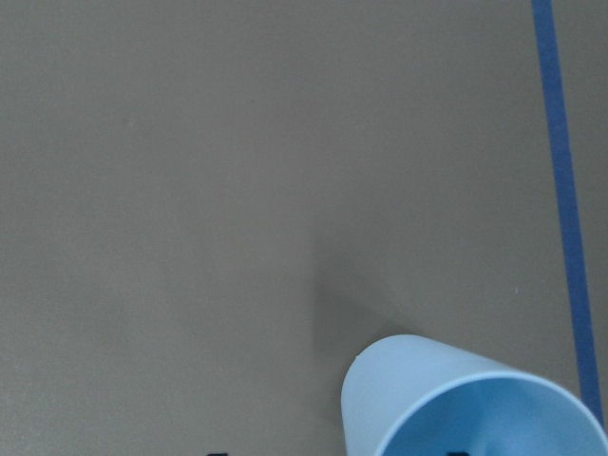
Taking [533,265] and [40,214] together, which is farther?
[533,265]

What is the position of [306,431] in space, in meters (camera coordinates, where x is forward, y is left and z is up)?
(0.215, 0.018, -0.094)

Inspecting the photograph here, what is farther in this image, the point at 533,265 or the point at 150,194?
the point at 533,265

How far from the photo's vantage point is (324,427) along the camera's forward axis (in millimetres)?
216

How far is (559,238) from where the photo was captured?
8.96 inches

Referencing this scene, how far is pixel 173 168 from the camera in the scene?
0.680ft

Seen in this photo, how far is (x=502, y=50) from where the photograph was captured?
223 mm

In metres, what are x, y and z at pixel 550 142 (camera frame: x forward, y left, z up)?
(0.226, -0.101, 0.042)

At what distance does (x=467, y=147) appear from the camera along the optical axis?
0.222 m

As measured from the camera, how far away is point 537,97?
8.87 inches

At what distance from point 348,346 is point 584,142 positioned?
0.500 ft

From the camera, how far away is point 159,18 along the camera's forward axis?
0.673 ft

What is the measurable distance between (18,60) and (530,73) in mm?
233

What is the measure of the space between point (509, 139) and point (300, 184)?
10.3 centimetres

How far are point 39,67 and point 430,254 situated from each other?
0.193 m

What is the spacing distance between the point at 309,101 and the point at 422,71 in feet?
0.181

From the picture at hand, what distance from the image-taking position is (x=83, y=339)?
20.3 centimetres

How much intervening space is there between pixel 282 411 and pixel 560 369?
0.452ft

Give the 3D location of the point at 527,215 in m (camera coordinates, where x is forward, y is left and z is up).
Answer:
(0.225, -0.089, 0.006)

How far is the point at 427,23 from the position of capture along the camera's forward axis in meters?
0.218
